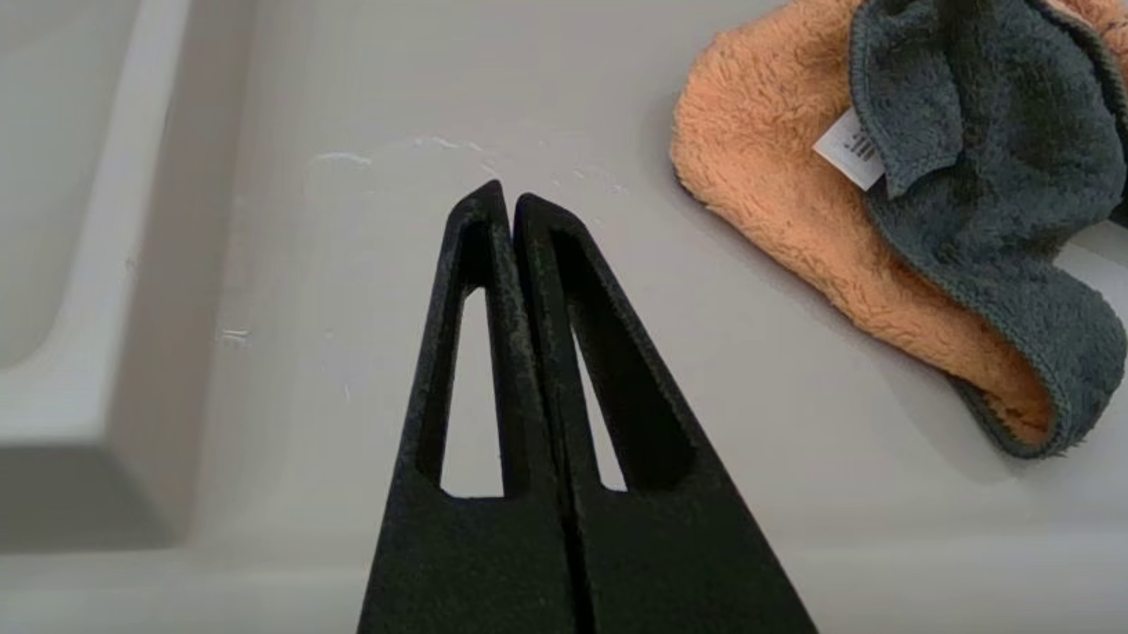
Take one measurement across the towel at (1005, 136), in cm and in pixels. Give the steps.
True size: about 12.1 cm
Edges: (854, 321), (1118, 0)
Size in pixels = sqrt((1118 - 854)^2 + (321 - 0)^2) = 416 px
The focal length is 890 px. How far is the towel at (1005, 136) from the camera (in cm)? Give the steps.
Distance from the camera = focal length * true size / size in pixels = 890 * 12.1 / 416 = 25.9 cm
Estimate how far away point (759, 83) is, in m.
0.262
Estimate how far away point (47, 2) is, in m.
0.354
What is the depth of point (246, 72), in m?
0.300
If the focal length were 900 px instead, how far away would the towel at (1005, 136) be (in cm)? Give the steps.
Distance from the camera = focal length * true size / size in pixels = 900 * 12.1 / 416 = 26.2 cm
